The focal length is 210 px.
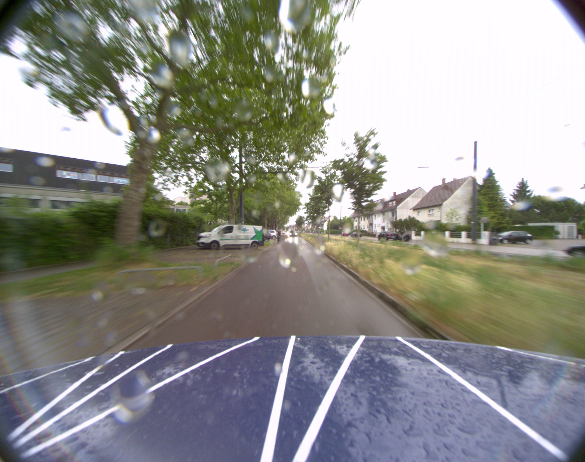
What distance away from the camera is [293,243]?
24.8 metres

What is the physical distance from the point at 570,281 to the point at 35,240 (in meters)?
18.5

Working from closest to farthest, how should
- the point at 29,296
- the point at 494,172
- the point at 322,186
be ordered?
1. the point at 29,296
2. the point at 322,186
3. the point at 494,172

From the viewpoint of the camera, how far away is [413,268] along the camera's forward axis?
22.1 ft

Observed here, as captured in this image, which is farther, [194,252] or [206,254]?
[194,252]

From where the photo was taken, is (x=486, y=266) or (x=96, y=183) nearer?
(x=486, y=266)

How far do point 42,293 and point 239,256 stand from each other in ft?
28.7

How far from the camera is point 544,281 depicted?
6.32 meters

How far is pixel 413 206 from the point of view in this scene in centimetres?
4892

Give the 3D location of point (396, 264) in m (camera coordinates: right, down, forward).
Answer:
(3.73, 1.14, 7.46)

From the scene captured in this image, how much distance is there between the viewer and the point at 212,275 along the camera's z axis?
718cm

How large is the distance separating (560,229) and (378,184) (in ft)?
168

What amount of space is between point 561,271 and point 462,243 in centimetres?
1886

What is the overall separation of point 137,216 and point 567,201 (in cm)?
7175

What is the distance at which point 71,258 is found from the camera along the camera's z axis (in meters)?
8.38

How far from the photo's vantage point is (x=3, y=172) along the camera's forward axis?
2796 centimetres

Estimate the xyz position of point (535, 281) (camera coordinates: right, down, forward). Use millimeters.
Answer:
(7563, 1511, 6432)

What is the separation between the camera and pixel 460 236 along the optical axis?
995 inches

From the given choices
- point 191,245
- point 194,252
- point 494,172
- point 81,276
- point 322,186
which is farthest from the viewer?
point 494,172

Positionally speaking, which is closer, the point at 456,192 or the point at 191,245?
the point at 191,245

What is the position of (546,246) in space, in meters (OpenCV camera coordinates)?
(28.23, 1.46, 22.95)

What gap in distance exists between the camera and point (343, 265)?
8.81 meters

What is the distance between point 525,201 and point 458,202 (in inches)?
1179
